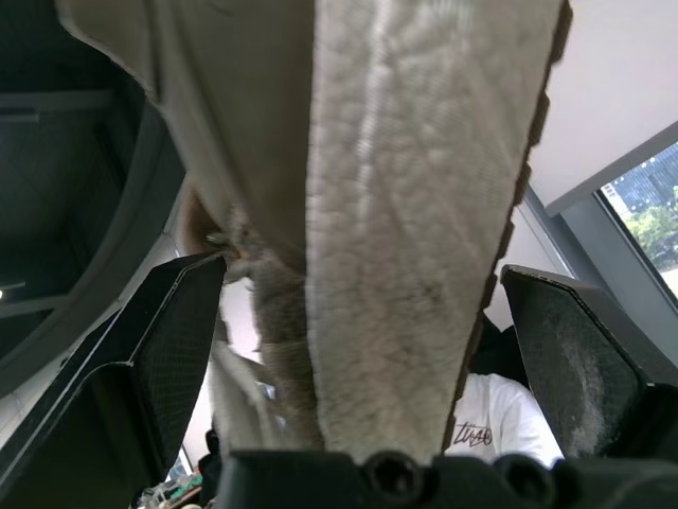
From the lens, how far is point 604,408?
67 mm

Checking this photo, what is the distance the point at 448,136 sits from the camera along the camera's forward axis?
0.08 m

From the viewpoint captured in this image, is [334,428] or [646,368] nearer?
[646,368]

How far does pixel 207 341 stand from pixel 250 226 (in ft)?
0.09

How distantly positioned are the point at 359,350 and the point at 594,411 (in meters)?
0.04

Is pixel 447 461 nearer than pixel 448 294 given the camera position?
Yes

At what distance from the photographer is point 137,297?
2.94 inches

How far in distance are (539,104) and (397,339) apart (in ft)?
0.17

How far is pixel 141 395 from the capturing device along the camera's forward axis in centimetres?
6.4

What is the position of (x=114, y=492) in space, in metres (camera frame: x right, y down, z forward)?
(-0.034, 0.037, 0.064)

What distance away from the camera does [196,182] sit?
10.6 cm

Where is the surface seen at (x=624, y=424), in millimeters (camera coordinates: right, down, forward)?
(45, 27, 63)

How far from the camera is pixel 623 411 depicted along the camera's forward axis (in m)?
0.06

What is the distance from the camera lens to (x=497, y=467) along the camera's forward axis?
56mm

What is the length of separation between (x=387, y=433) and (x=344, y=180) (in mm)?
56

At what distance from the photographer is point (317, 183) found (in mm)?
77

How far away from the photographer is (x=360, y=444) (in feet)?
0.30

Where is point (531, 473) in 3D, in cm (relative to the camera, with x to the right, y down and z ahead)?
(2.7, 3.0, 5.6)

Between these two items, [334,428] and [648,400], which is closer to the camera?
[648,400]

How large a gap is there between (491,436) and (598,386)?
93.1 centimetres

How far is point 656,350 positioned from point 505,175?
0.04 metres
